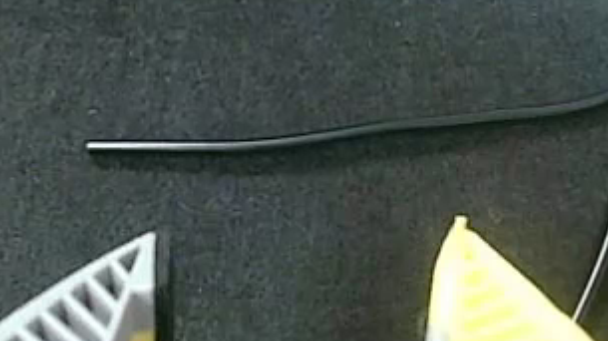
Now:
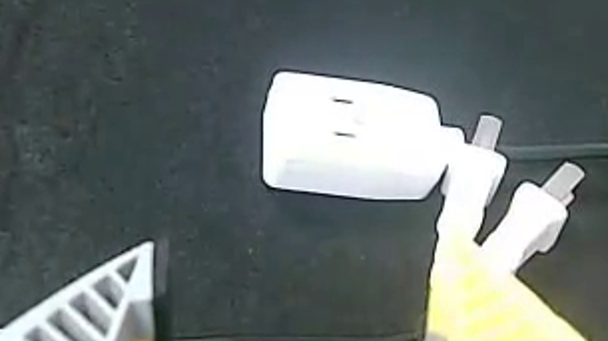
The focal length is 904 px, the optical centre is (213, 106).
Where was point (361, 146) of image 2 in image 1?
out of view
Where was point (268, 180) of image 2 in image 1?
out of view
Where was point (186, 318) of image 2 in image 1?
[330, 108]
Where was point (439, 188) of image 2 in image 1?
out of view
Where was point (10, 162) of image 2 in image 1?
out of view
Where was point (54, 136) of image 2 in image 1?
out of view
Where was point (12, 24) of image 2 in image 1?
out of view
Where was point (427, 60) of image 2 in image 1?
out of view
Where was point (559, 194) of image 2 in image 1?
out of view
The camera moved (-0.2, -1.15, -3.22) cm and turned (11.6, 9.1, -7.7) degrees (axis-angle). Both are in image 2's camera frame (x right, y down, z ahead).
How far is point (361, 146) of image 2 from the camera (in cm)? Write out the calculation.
Same point in image 1: out of view, so can't triangulate
Depth: about 24.6 cm
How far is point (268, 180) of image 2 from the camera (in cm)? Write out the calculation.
Same point in image 1: out of view, so can't triangulate
Depth: about 25.3 cm
